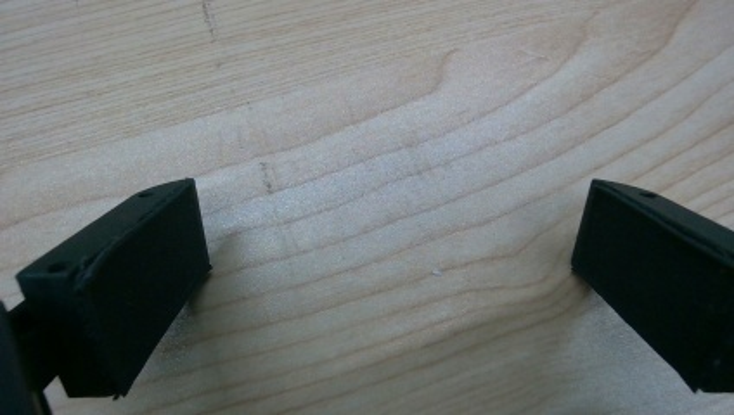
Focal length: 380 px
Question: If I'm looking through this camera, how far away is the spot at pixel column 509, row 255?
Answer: about 12.3 cm

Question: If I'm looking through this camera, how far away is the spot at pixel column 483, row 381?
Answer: about 11.4 cm

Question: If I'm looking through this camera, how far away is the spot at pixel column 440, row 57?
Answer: about 14.1 cm

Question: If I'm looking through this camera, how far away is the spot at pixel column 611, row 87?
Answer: about 14.1 cm

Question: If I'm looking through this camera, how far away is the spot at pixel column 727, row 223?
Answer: about 13.0 cm

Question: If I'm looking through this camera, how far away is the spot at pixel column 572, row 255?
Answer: about 11.7 cm

